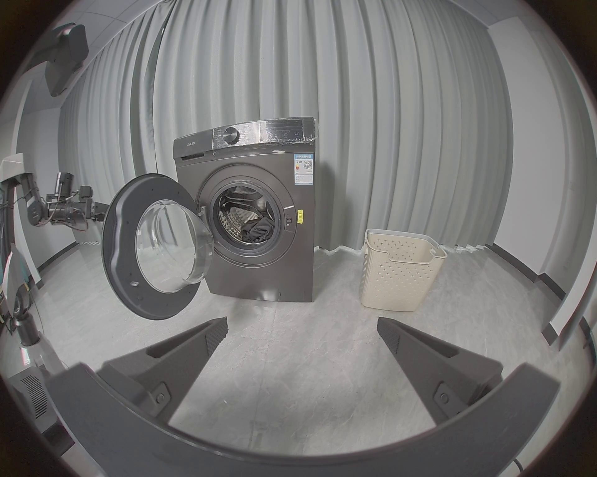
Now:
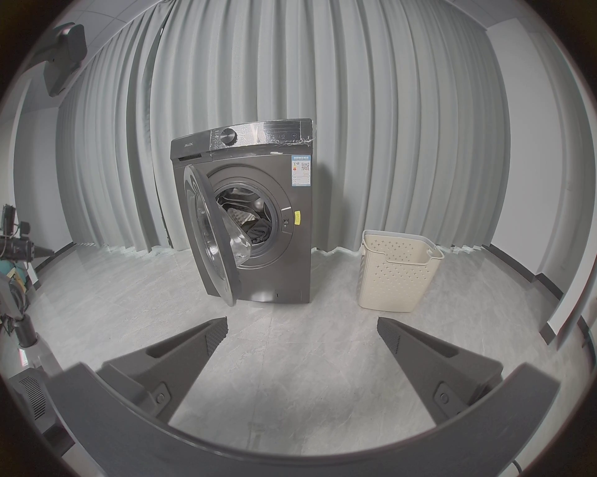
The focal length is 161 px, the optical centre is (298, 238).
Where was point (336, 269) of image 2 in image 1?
[339, 268]
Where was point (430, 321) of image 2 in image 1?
[433, 320]
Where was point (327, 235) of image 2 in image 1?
[330, 234]
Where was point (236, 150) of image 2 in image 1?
[239, 149]
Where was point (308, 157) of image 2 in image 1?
[310, 156]
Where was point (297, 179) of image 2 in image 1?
[300, 177]
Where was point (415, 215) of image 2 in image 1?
[418, 214]
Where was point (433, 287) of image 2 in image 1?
[436, 286]
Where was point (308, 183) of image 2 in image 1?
[310, 182]
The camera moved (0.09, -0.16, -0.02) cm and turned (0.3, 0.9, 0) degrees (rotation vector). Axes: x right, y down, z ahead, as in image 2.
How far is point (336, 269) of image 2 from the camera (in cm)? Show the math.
Match in image 1: (339, 268)
Lens distortion: small
Without the rotation = (339, 268) rotated by (-0.3, -0.9, 0) degrees = (336, 269)
Disparity in x = 336 - 336 = 0 px, too small to triangulate
Estimated depth ≈ 114.1 cm
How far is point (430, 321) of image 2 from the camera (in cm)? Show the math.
Match in image 1: (433, 320)
Lens distortion: too large to triangulate
Estimated depth ≈ 64.7 cm
